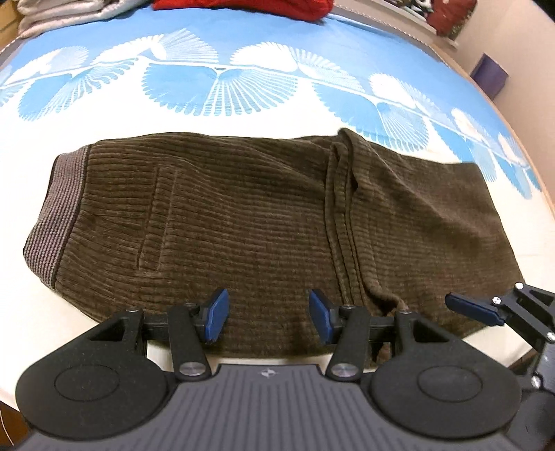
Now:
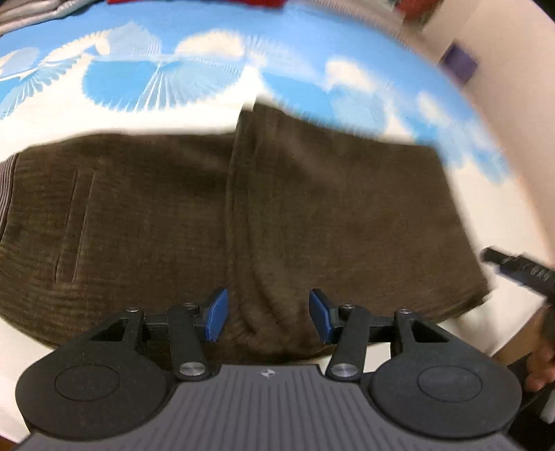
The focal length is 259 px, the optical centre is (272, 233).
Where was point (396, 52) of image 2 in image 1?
[431, 65]
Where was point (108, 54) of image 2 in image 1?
[166, 58]
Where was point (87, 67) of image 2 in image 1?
[146, 69]
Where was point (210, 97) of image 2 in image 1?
[272, 106]
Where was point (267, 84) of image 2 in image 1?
[322, 95]
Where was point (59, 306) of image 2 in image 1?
[139, 292]
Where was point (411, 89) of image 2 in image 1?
[447, 103]
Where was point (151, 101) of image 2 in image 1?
[217, 106]
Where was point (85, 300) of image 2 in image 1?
[168, 287]
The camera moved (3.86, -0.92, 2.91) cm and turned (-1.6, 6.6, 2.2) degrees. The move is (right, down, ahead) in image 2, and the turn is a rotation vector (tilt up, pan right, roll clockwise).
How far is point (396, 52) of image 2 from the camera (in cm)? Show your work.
In image 1: (431, 65)
Lens distortion: too large to triangulate
Estimated depth ≈ 73.7 cm
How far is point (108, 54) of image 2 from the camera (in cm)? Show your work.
In image 1: (166, 58)
Lens distortion: too large to triangulate
Estimated depth ≈ 31.2 cm
